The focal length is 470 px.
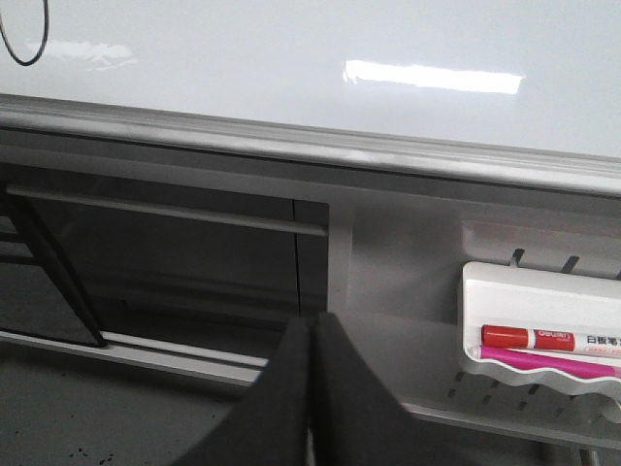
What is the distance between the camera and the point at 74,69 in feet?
0.97

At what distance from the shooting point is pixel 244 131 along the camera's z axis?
28.6cm

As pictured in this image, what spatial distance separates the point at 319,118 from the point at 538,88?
0.12 meters

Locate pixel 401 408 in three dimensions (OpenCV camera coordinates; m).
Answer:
(0.014, 0.029, 0.076)

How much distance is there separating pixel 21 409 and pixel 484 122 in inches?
43.83

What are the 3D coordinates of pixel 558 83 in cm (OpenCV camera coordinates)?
(12.7, -7.2, 24.9)

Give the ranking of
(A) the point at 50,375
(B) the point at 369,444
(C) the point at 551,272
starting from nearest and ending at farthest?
1. (B) the point at 369,444
2. (C) the point at 551,272
3. (A) the point at 50,375

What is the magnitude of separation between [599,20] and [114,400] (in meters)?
1.07

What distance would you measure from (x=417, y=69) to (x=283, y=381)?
217 millimetres

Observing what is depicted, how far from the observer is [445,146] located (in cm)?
26.9

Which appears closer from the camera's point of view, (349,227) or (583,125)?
(583,125)

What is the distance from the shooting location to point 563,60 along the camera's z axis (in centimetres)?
24.5

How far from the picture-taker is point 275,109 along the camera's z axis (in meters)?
0.28

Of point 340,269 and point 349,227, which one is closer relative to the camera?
point 349,227

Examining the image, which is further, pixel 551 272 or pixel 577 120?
pixel 551 272

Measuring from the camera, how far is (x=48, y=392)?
3.363 feet

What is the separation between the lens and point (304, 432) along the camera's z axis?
0.230 ft

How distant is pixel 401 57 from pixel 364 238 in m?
0.16

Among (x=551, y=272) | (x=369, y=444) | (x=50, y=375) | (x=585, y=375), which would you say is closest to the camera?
(x=369, y=444)

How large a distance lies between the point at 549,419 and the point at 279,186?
0.44 m

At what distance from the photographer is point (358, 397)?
3.08 inches

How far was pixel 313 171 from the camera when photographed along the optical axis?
0.966ft

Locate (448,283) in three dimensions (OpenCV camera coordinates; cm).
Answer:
(11.5, 5.2, 40.7)
